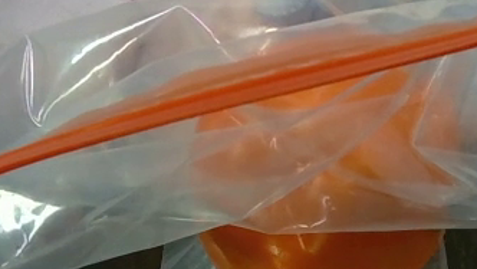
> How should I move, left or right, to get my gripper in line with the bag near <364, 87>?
right
